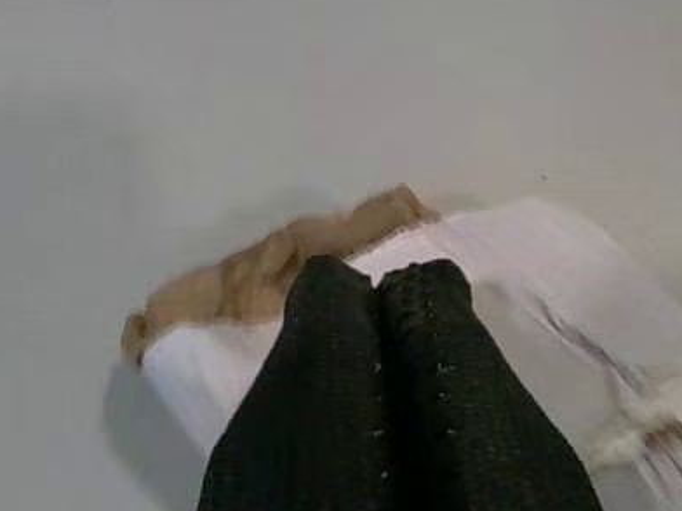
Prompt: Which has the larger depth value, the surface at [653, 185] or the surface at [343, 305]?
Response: The surface at [653, 185].

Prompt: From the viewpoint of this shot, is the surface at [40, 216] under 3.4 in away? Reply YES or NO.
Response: NO.

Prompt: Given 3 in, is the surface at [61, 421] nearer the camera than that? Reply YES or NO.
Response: NO.

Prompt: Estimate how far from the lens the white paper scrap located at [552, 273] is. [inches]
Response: About 5.8 in.

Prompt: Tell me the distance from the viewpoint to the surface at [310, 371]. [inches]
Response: About 2.7 in.

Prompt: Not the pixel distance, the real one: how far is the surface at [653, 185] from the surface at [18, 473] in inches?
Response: About 5.8 in.

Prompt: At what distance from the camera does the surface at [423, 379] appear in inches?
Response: About 2.8 in.

